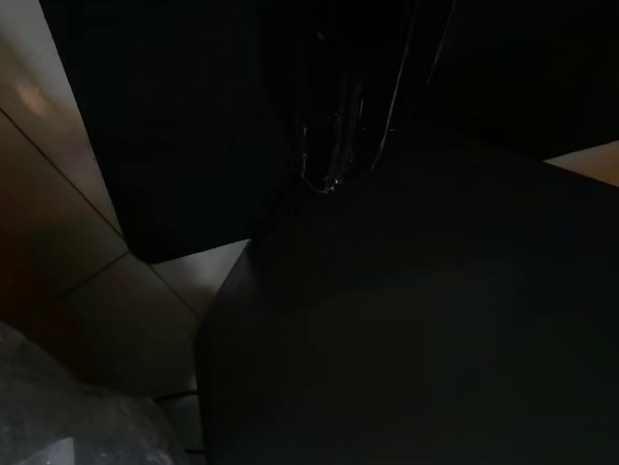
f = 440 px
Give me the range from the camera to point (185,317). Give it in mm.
846
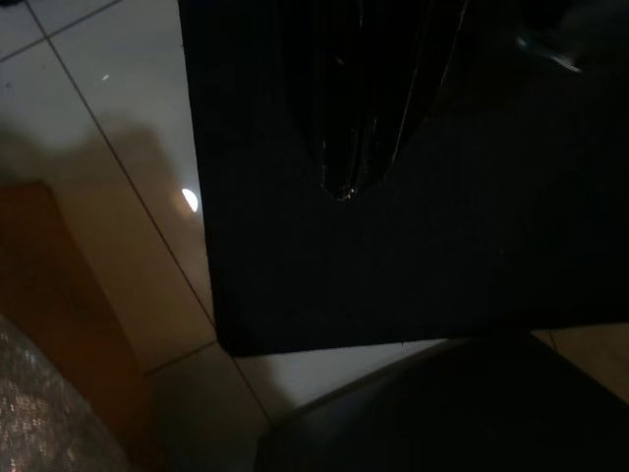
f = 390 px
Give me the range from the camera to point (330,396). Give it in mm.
783
